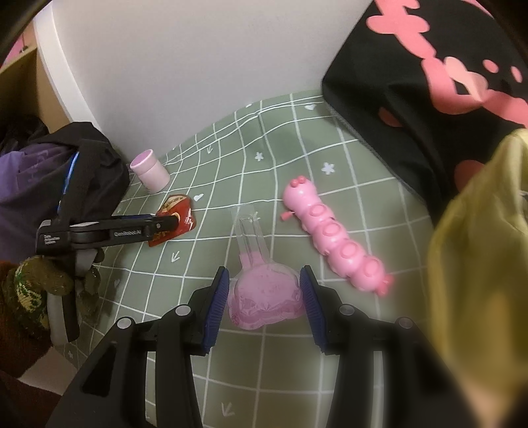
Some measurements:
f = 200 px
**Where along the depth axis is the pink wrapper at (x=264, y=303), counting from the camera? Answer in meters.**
0.118 m

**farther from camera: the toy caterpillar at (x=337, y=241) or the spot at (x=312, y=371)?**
the toy caterpillar at (x=337, y=241)

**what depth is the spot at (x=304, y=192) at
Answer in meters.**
0.199 m

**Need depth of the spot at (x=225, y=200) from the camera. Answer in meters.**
0.259 m

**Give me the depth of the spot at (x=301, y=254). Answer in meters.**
0.189 m

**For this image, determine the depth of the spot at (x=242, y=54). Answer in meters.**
0.219 m

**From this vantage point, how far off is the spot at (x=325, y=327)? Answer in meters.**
0.068 m

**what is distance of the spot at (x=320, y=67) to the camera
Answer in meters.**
0.218 m

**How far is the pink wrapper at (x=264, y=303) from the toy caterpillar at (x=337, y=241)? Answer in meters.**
0.085 m

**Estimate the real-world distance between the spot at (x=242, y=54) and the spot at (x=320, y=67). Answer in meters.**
0.112 m

